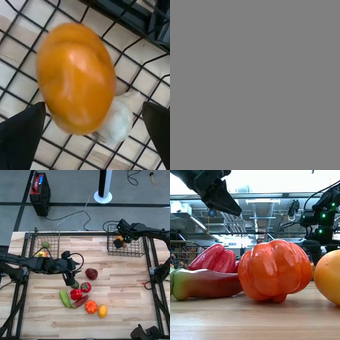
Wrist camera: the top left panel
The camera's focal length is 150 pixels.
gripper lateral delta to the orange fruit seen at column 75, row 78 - left by 15 millimetres
